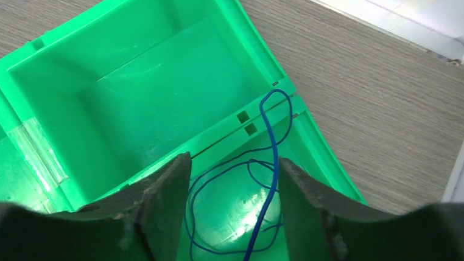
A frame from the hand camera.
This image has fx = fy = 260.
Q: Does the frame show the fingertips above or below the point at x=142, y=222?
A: Above
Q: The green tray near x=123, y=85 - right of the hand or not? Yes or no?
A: No
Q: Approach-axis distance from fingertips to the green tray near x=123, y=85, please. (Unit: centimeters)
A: 10.8
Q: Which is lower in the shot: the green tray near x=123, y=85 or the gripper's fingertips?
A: The gripper's fingertips
